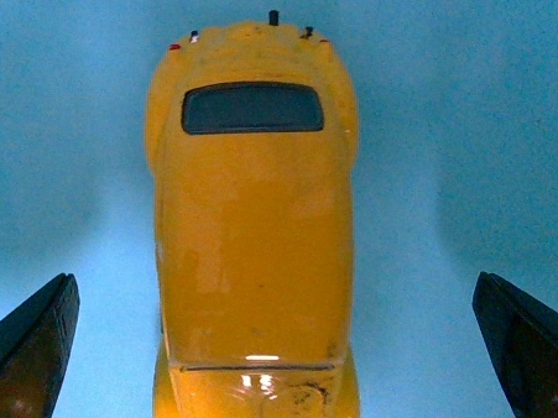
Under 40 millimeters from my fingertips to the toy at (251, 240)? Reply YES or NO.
YES
